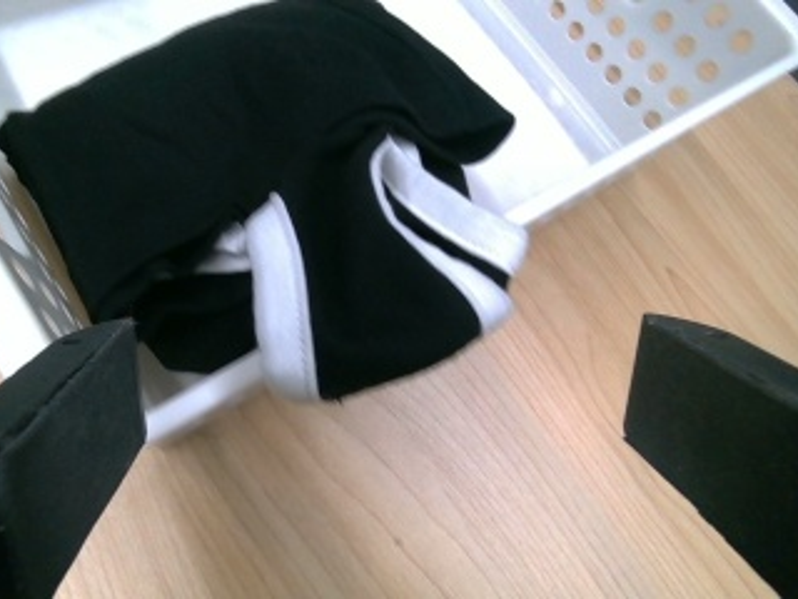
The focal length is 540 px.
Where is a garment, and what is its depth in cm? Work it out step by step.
Position in the image: (225, 148)
Edge pixels: (85, 304), (499, 106)
Span in the image = √((499 − 85)² + (304 − 106)²) = 459 px
Actual span ≈ 15.2 cm
Distance = focal length × actual span / span in the image = 540 × 15.2 / 459 = 17.9 cm
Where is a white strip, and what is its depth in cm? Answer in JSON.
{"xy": [285, 358], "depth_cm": 11.6}
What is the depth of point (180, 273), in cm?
16.2
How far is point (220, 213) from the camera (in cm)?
16.3
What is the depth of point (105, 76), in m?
0.187
